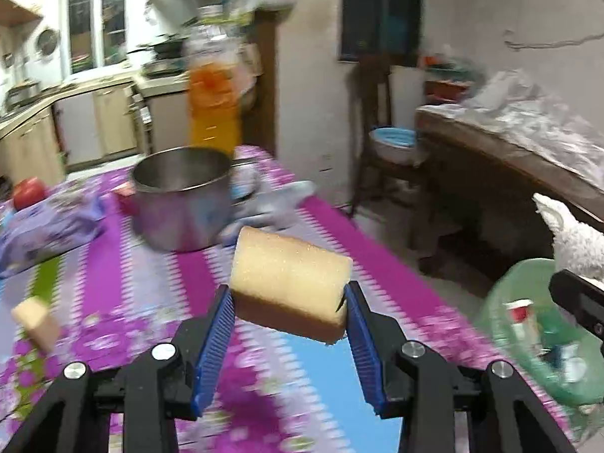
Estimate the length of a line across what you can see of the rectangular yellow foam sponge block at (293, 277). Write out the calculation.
True size ≈ 4.0 cm
Opposite edges: (279, 330), (303, 241)
Apparent size = sqrt((303 - 279)^2 + (330 - 241)^2) = 92 px
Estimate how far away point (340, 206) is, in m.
1.950
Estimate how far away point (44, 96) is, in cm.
203.3
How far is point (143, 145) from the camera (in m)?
1.553
